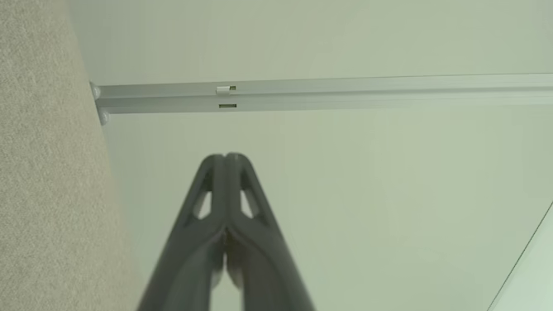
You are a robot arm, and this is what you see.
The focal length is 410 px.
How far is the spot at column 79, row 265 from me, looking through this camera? 12.4 inches
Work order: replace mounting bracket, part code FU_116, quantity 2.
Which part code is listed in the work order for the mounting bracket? FU_116
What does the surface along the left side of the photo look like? It is a beige, finely speckled surface with a rough, carpet-like texture.
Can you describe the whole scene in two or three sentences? A dark gripper with two fingers held together points up from the bottom of the view. Behind it are pale, greenish-white panels divided by a long, light-colored strip with small slots in it. A speckled beige surface runs along the left side.
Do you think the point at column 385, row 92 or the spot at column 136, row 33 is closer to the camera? The spot at column 136, row 33
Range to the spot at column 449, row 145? 33.3 inches
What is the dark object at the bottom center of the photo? It is a two-fingered gripper with its fingertips close together.
